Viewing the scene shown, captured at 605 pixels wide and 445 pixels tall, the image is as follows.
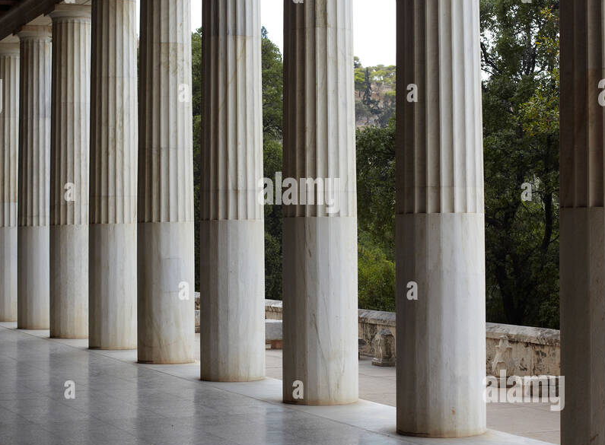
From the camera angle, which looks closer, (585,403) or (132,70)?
(585,403)

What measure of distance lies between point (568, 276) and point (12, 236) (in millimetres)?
34306

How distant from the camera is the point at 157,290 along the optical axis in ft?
99.1

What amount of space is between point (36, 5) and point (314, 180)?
2096cm

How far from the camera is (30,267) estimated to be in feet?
136

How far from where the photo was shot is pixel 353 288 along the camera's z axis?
75.2 feet

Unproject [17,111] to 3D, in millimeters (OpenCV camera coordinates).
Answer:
(-12108, -4726, 47019)

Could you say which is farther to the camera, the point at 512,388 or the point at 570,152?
the point at 512,388

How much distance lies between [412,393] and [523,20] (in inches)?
1676

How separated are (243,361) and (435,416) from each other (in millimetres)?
8443

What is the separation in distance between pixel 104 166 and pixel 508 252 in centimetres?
2791

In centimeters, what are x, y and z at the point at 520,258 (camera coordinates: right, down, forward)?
(1104, 182, 5612)

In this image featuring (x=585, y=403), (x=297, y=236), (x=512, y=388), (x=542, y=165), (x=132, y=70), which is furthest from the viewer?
(x=542, y=165)

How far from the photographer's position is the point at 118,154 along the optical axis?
33.9m

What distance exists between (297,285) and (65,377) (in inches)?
285

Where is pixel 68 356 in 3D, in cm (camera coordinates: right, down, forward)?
(-673, 385, 3171)

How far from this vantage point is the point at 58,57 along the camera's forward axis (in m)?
37.7

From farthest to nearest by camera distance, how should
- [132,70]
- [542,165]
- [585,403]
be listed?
[542,165] → [132,70] → [585,403]

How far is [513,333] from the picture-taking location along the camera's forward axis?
3013cm

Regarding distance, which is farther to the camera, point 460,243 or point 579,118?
point 460,243

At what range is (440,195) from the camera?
62.1ft

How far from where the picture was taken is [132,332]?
111 feet

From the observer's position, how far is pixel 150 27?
30.2 meters
